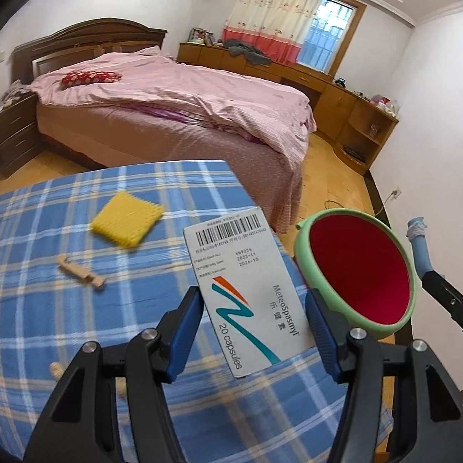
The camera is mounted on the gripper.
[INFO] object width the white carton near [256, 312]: 5 centimetres
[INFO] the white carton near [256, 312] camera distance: 11 centimetres
